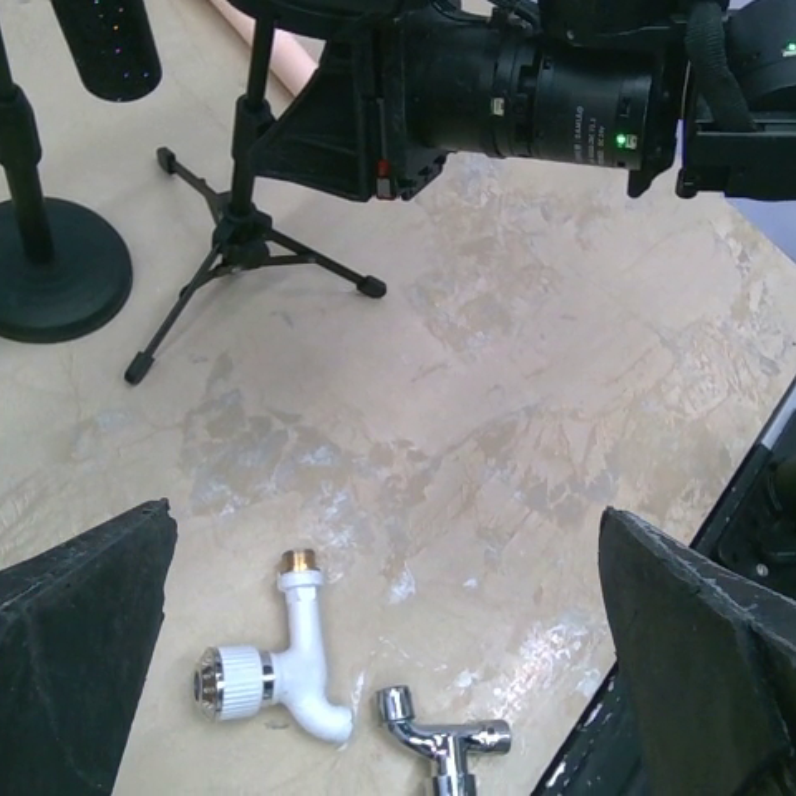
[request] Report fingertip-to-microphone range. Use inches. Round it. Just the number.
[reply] 11
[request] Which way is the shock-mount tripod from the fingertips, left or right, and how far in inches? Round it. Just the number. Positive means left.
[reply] 4
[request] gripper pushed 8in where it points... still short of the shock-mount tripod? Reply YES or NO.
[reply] YES
